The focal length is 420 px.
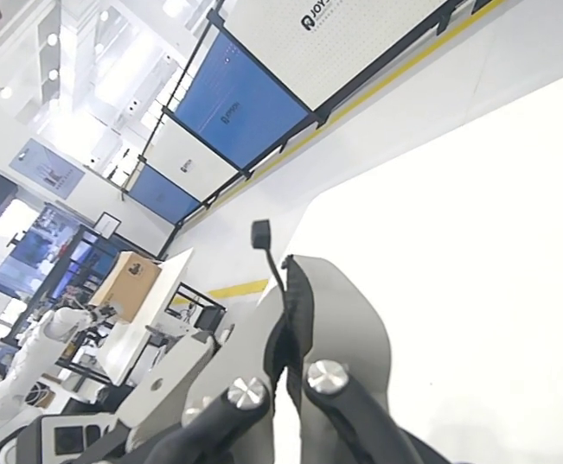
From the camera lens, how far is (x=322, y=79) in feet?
9.804

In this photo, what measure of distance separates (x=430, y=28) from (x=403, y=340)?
2.507m

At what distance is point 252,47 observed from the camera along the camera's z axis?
3.077m

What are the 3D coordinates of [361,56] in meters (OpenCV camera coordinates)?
(0.553, -1.112, 2.721)

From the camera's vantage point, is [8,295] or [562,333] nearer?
[562,333]

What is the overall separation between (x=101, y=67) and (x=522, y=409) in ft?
21.753

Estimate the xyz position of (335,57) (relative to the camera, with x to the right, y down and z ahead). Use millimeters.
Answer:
(395, -1138, 2806)

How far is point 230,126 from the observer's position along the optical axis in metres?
3.870

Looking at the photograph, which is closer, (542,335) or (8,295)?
(542,335)

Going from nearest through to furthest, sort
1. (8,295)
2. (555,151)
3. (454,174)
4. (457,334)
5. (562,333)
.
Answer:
(562,333), (457,334), (555,151), (454,174), (8,295)

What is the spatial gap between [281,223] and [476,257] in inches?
93.00

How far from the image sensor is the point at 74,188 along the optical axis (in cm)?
539.8

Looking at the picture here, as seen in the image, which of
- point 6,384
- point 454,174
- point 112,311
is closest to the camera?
point 454,174

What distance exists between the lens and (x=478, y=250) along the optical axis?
325mm

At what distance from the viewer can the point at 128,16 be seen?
5.844m

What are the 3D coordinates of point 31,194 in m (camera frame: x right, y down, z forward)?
(-3.186, -0.434, 5.282)

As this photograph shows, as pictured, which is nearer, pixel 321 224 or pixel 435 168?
pixel 435 168

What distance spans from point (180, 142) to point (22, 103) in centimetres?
304.7

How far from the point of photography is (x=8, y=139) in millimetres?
5152

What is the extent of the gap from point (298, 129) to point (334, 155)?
0.967 metres

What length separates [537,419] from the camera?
0.207 meters

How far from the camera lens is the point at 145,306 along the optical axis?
168.6 cm

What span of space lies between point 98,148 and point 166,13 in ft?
6.767
